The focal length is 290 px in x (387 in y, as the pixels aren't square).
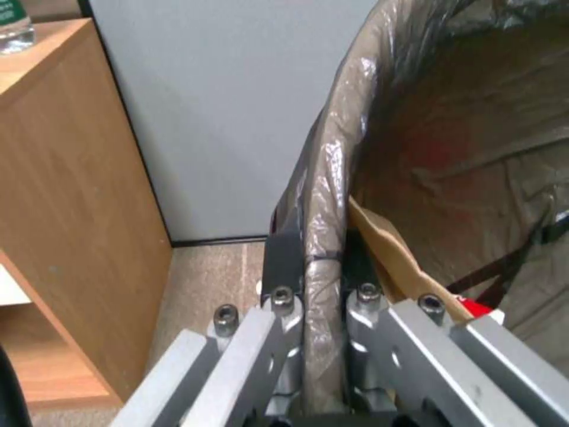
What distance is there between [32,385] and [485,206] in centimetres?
76.5

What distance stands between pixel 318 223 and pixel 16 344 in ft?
2.55

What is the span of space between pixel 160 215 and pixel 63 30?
347 mm

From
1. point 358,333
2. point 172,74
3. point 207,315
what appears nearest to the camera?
point 358,333

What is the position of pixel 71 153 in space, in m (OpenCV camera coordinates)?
(-0.312, -0.066, 0.426)

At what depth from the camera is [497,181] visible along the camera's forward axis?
0.716ft

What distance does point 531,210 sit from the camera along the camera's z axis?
0.717 feet

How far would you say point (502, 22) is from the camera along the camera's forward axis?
0.14 m

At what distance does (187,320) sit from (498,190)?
62.4cm

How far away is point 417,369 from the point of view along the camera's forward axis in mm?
76

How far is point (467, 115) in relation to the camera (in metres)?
0.19

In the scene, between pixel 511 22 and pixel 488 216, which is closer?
pixel 511 22

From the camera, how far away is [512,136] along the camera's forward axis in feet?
0.66

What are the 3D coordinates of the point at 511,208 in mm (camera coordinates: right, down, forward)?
(178, -3, 224)

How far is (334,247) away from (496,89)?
151mm

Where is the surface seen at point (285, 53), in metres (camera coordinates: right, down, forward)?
(0.006, -0.218, 0.527)

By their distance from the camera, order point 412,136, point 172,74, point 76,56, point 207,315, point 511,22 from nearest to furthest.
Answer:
point 511,22 → point 412,136 → point 76,56 → point 172,74 → point 207,315

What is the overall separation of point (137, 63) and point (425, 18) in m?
0.55

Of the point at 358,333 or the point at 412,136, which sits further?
the point at 412,136

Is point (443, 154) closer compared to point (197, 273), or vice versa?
point (443, 154)

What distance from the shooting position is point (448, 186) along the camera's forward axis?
0.23m

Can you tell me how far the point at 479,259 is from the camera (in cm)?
24.2

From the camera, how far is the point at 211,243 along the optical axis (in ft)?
2.64
